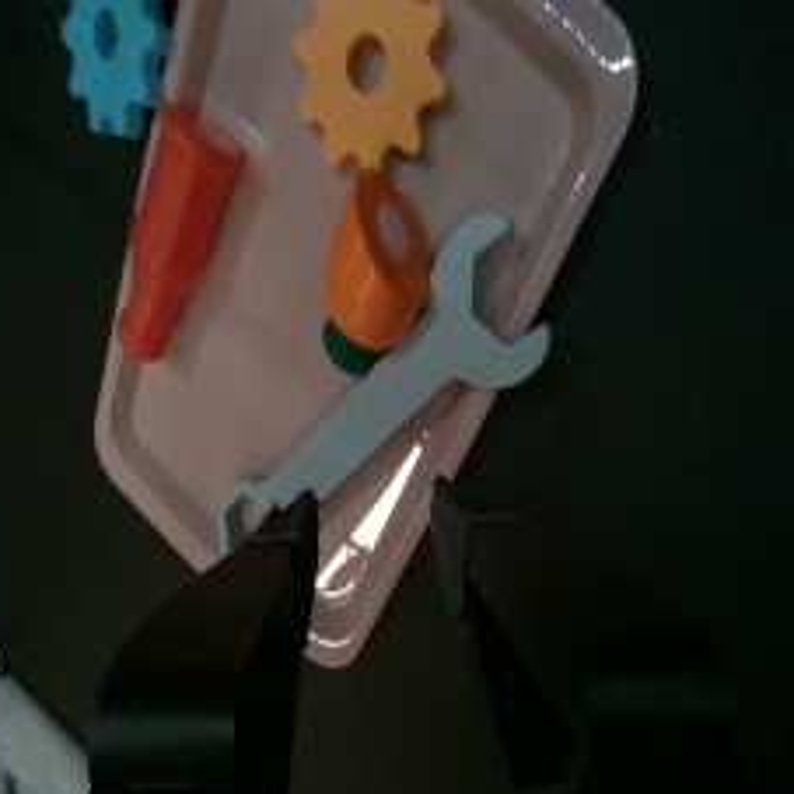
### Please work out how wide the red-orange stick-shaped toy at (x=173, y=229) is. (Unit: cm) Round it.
Around 3 centimeters.

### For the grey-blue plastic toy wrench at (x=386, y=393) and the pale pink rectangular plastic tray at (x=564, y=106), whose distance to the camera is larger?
The grey-blue plastic toy wrench.

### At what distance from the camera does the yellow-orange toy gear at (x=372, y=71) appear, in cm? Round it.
Around 19 centimeters.

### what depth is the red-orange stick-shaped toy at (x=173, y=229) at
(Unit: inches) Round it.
Around 8 inches.

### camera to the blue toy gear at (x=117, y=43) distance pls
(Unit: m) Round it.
Around 0.20 meters.

